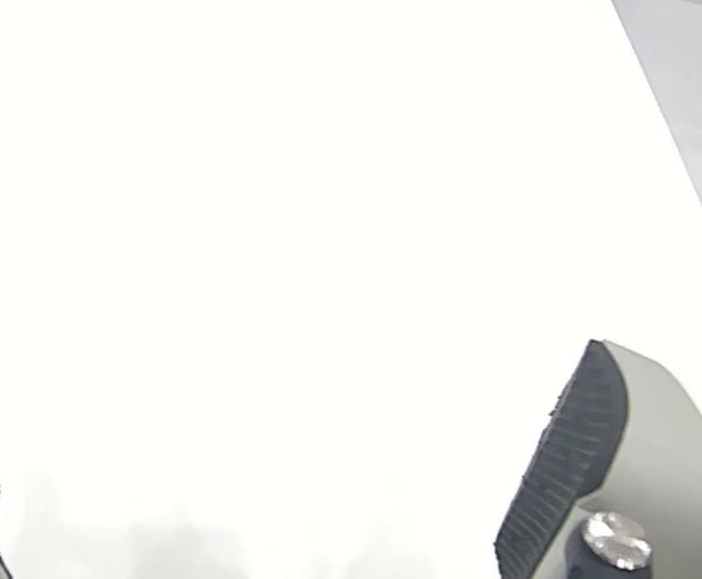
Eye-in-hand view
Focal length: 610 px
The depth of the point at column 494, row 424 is 22.5 centimeters.
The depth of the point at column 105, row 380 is 20.4 centimeters.
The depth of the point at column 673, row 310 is 27.7 centimeters.
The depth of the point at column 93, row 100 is 28.6 centimeters.
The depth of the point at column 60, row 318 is 21.5 centimeters.
